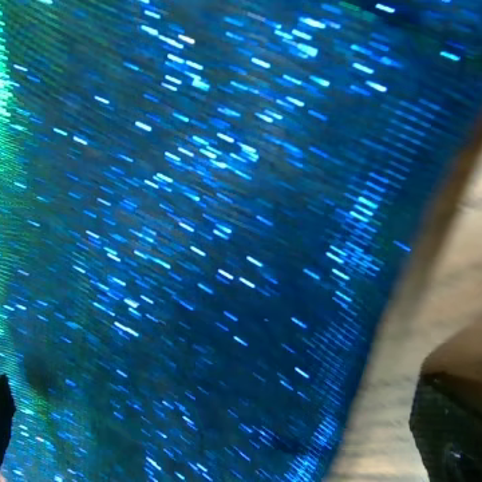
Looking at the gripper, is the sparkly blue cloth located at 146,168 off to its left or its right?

left

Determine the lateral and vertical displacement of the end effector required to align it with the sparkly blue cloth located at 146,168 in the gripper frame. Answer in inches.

left: 0.7, up: 1.6

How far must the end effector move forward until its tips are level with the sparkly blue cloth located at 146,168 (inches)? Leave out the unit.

1.6

